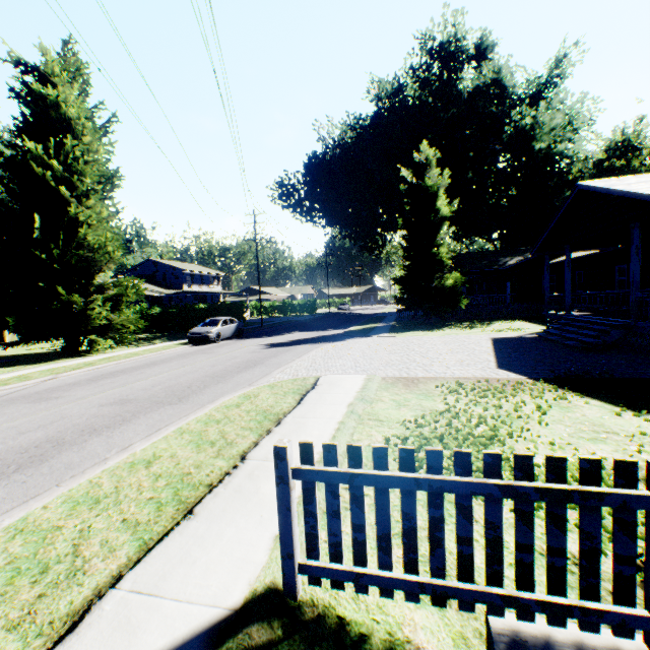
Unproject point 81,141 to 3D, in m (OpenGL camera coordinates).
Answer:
(-14.34, 10.81, -19.16)

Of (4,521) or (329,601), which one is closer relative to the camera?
(329,601)

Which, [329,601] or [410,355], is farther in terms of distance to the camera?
[410,355]

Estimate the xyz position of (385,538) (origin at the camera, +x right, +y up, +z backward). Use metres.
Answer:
(0.47, -1.65, -2.51)

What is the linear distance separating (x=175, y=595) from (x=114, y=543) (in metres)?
1.09

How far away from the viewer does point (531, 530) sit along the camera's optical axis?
224cm

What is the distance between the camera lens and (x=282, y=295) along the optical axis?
3132 inches

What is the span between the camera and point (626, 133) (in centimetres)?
4406

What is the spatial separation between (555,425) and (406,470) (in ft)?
16.4

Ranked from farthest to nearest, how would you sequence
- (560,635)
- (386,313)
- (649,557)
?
1. (386,313)
2. (560,635)
3. (649,557)

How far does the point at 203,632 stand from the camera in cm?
233

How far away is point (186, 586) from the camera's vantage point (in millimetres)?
2725

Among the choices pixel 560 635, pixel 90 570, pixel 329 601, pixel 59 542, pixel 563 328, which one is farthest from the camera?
pixel 563 328

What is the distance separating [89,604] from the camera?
2.60 meters

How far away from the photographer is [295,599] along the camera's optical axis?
265 centimetres

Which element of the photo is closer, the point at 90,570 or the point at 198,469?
the point at 90,570

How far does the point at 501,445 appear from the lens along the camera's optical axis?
5.02 metres

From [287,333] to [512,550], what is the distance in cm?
2277

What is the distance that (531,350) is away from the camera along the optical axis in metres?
12.7

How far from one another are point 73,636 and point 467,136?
177 ft

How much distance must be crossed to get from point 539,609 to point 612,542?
2.23 feet

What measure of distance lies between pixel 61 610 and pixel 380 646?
8.16 feet

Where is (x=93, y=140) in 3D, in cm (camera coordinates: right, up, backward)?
(-1377, 1099, -1938)
